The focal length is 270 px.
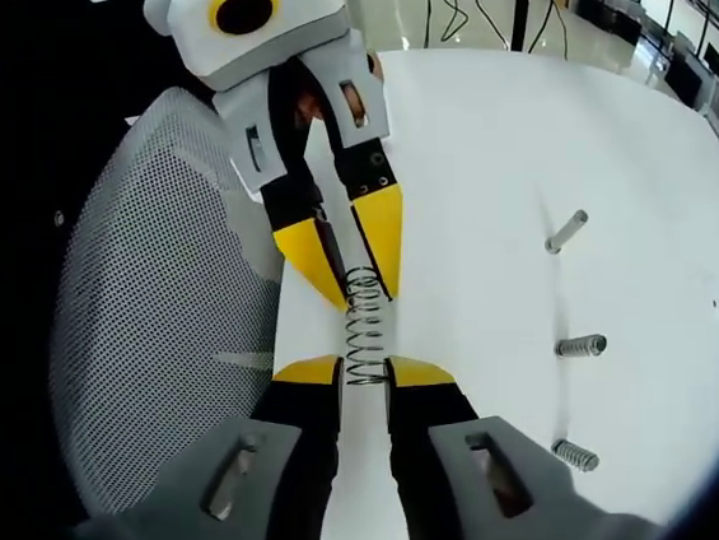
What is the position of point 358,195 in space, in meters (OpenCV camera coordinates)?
(0.000, -0.032, 0.115)

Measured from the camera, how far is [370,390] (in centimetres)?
19.3

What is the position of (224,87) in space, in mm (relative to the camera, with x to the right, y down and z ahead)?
(-67, -90, 99)

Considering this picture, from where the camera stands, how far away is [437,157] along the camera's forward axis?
26.7 cm

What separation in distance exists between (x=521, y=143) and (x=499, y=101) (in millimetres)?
89

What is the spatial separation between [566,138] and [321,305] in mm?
370

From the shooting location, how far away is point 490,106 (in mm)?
286

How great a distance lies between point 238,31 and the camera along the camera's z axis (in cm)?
6.6

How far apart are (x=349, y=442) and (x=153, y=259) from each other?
0.20 meters

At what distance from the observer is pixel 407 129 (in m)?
0.29

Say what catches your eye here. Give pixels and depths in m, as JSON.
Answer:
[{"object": "bare pin", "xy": [565, 231], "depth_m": 0.177}]

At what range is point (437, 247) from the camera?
230mm

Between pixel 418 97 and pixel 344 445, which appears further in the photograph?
pixel 418 97

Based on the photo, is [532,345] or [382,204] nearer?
[382,204]

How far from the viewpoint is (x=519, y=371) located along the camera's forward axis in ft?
0.58

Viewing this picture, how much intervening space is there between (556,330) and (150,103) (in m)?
0.39

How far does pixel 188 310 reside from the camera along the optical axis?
186mm

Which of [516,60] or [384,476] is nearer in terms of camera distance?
[384,476]
